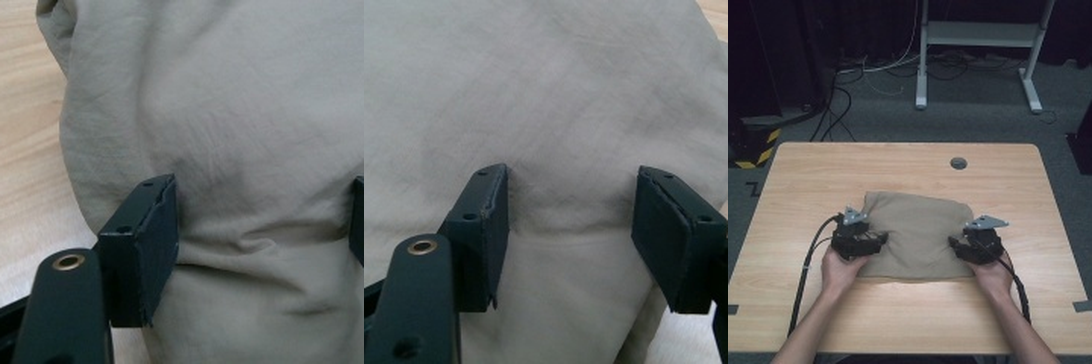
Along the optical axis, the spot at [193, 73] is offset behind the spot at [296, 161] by two centimetres.
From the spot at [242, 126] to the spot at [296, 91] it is three centimetres.
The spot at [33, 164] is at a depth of fifteen centimetres.
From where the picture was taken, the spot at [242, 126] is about ten centimetres away.
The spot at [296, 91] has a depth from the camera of eleven centimetres.
